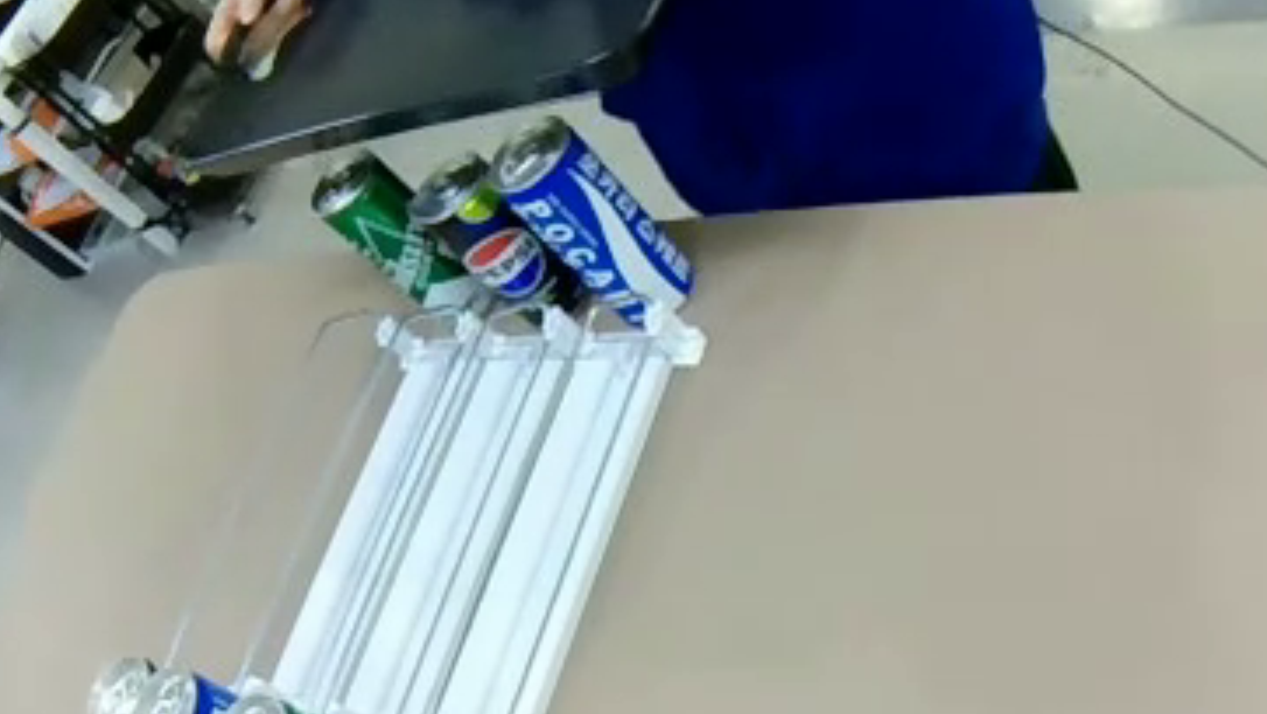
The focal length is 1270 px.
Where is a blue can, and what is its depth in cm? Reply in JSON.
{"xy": [558, 187], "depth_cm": 64.9}
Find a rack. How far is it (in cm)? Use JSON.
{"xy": [442, 565], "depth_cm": 72.2}
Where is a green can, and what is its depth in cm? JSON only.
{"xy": [362, 197], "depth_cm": 74.3}
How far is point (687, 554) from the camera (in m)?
0.638
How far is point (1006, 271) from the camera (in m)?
0.613
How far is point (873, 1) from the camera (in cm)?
74.1
